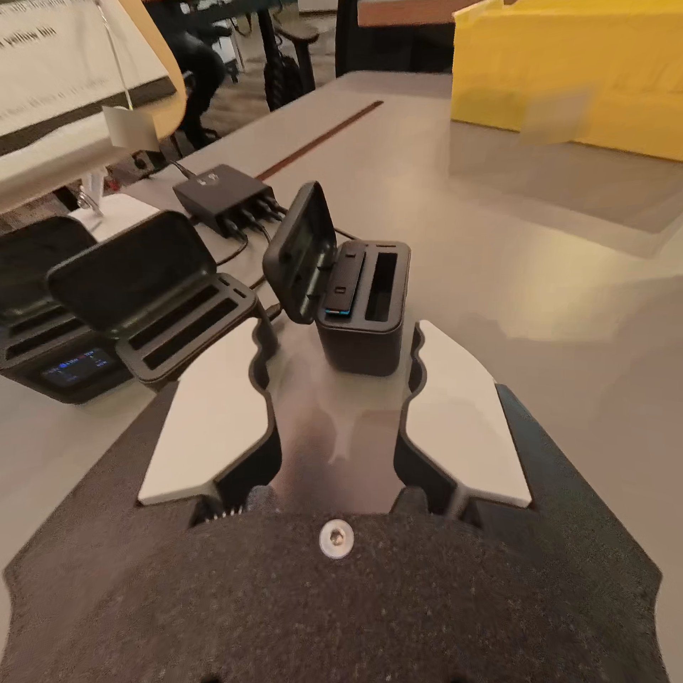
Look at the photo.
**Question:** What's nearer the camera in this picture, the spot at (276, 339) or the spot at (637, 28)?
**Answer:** The spot at (276, 339)

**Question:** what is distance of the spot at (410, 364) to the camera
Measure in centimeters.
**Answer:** 18.7 centimeters

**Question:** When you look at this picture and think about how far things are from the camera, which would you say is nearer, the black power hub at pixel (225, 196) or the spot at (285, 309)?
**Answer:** The spot at (285, 309)

